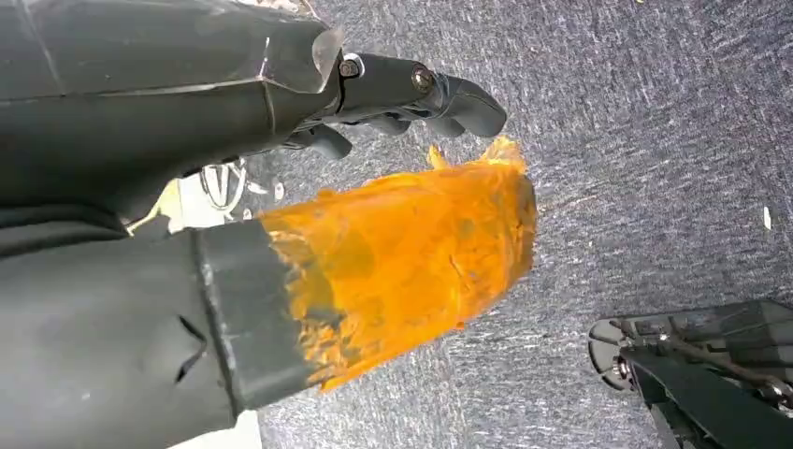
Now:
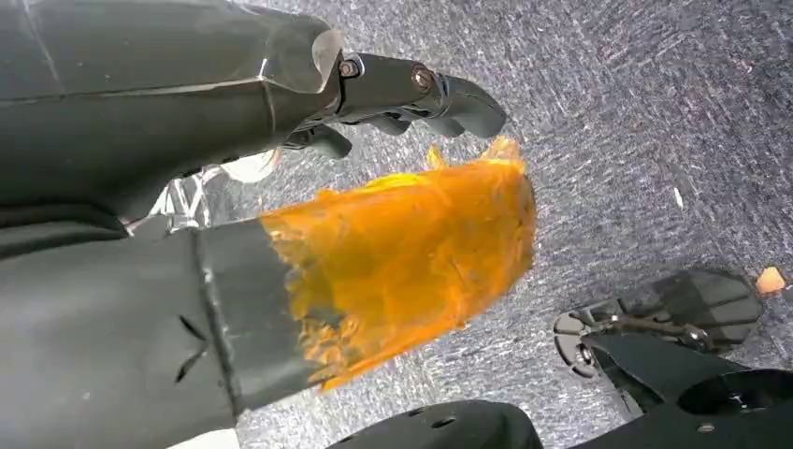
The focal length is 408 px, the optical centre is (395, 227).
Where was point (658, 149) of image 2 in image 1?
[755, 159]
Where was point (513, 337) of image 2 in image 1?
[543, 332]
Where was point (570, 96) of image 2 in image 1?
[660, 84]
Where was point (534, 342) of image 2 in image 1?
[564, 342]
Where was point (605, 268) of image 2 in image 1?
[660, 281]
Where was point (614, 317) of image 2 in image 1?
[663, 336]
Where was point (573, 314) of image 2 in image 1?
[614, 323]
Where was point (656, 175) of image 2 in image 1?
[744, 189]
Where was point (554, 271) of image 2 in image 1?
[600, 273]
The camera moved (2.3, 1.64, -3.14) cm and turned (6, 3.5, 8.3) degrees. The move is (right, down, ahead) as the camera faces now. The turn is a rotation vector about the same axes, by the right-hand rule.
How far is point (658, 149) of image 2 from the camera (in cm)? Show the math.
In image 1: (755, 159)
Lens distortion: small
Corrected for the turn = (755, 159) rotated by (-6, -3.5, -8.3) degrees = (698, 158)
Disparity in x = 698 - 658 = 40 px
Pixels from centre = 698 - 395 = 303 px
Depth = (focal length × move right - pixels from centre × move ahead) / disparity = (408 × 2.3 - 303 × (-3.14)) / 40 = (938.4 - (-951.42)) / 40 = 1889.82 / 40 = 47.2 cm
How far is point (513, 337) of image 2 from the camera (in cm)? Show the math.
In image 1: (543, 332)
Lens distortion: small
Corrected for the turn = (543, 332) rotated by (-6, -3.5, -8.3) degrees = (536, 355)
Disparity in x = 536 - 513 = 23 px
Pixels from centre = 536 - 395 = 141 px
Depth = (focal length × move right - pixels from centre × move ahead) / disparity = (408 × 2.3 - 141 × (-3.14)) / 23 = (938.4 - (-442.74)) / 23 = 1381.14 / 23 = 60.0 cm
